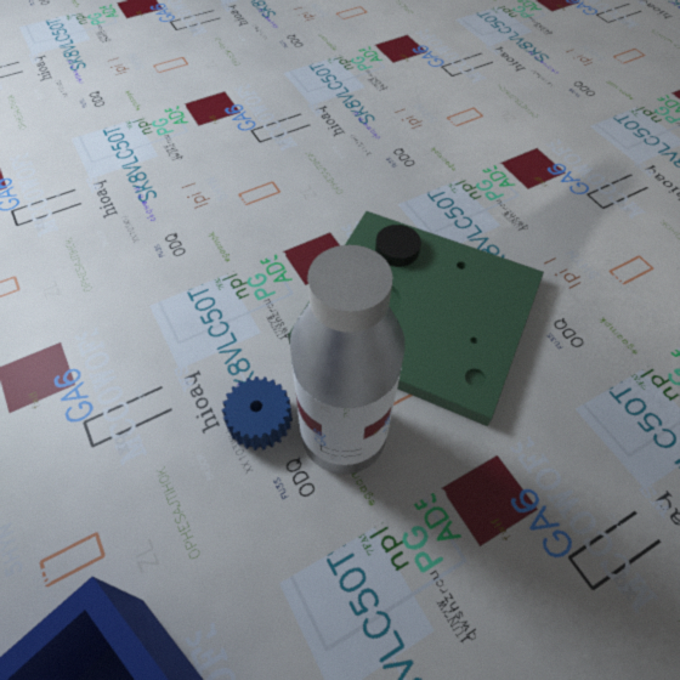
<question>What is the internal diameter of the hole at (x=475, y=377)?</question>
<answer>0.5 inches</answer>
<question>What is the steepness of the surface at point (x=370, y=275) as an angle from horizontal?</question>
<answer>0 deg</answer>
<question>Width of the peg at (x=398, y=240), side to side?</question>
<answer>1.2 inches</answer>
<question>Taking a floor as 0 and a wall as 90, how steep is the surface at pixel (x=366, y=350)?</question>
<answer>68 deg</answer>
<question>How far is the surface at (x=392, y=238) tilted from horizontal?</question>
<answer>0 deg</answer>
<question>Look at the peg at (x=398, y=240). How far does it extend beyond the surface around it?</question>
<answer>0.4 inches</answer>
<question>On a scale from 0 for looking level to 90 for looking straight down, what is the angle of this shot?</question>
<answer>58 deg</answer>
